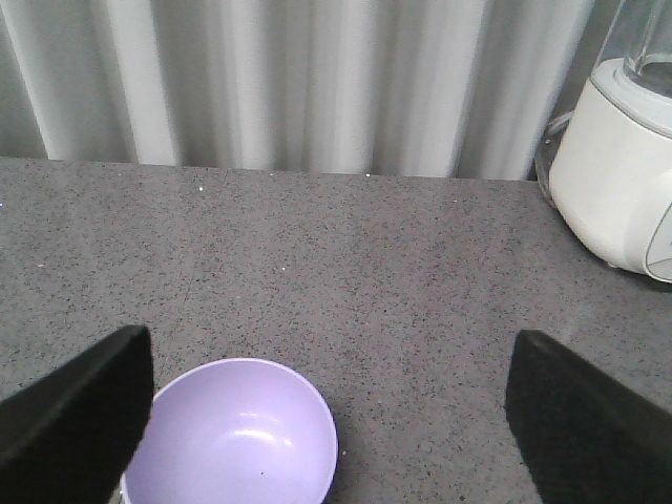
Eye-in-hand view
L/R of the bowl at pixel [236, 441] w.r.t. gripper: left
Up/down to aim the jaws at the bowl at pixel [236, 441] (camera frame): down
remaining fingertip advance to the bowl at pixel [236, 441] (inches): 7.9
